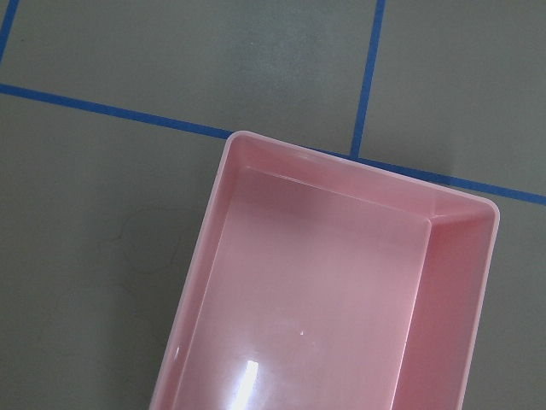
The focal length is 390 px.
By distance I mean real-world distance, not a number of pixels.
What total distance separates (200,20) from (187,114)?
0.359ft

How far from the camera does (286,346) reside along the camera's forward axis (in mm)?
417

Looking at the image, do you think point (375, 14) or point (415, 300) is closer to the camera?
point (415, 300)

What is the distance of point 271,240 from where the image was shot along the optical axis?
1.397ft

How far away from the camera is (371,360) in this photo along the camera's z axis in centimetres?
42.2

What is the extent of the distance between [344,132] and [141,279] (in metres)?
0.273

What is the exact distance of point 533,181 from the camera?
0.456 metres

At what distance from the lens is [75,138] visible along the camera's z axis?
42.4 cm

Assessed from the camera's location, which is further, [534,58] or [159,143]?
[534,58]

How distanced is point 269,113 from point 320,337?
251mm

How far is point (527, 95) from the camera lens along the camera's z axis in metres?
0.466

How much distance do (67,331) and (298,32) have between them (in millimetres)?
410

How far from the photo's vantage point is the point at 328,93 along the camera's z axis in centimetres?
44.9

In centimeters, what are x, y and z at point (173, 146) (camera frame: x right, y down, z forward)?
(-11.0, -6.2, 43.1)

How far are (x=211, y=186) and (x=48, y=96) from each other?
20.2cm

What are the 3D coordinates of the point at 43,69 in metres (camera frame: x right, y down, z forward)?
(-0.251, -0.146, 0.429)

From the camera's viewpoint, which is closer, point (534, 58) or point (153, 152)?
point (153, 152)

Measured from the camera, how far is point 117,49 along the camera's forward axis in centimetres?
43.7

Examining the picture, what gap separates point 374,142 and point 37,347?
1.374 ft

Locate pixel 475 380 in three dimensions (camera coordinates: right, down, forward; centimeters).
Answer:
(22.0, 19.3, 42.9)

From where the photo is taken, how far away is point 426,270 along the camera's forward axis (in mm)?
431
